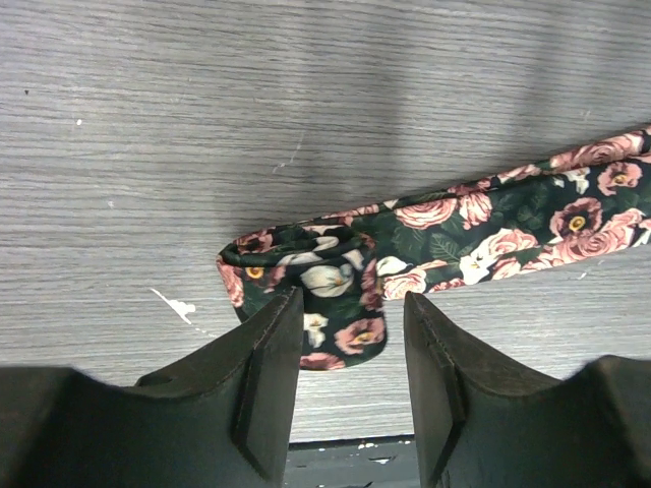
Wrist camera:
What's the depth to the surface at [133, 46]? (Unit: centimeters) Roughly 14.1 centimeters from the viewpoint.
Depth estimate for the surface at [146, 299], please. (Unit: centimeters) Roughly 19.1 centimeters.
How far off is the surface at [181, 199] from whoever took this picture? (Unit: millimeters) The depth is 169 millimeters.
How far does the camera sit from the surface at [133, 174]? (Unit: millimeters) Depth: 163 millimeters.
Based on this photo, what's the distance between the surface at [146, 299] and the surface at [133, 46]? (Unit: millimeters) Around 99 millimeters.
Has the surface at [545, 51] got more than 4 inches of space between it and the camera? yes
